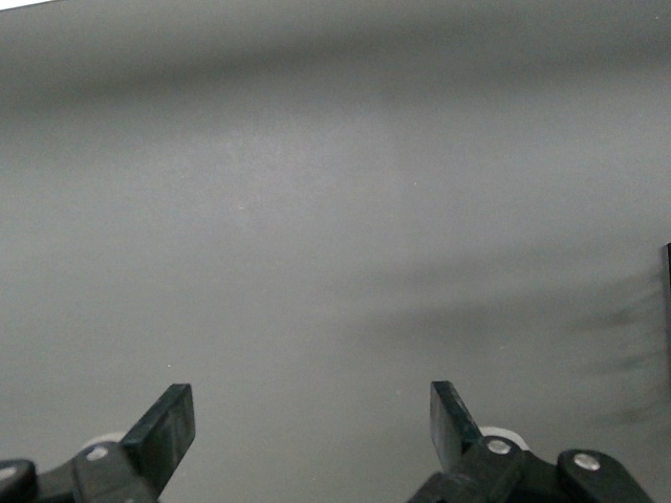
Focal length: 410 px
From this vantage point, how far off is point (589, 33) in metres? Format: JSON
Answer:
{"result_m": 0.501}
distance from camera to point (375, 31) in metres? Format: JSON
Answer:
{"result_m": 0.509}
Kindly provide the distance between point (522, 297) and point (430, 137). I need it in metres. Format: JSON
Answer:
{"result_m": 0.248}
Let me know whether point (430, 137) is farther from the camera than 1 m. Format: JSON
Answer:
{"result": false}
